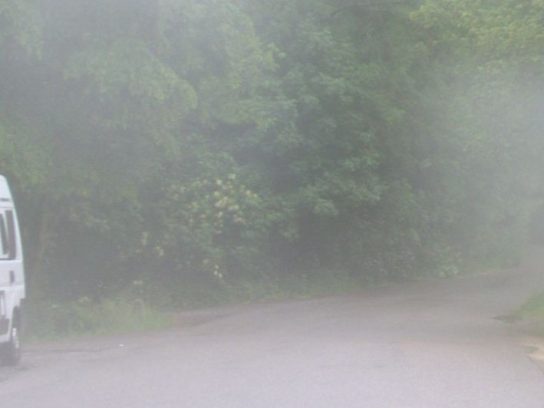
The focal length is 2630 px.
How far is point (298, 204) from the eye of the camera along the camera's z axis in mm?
64577

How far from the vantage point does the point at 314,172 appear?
66.5m

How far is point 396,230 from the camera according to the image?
68.8 meters

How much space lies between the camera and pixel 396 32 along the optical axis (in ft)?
240

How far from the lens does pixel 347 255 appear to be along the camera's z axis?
69064mm

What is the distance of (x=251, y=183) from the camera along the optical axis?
64.2 meters

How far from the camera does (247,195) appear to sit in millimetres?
63818

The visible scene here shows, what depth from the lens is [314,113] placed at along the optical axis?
2563 inches

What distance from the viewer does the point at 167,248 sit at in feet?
211
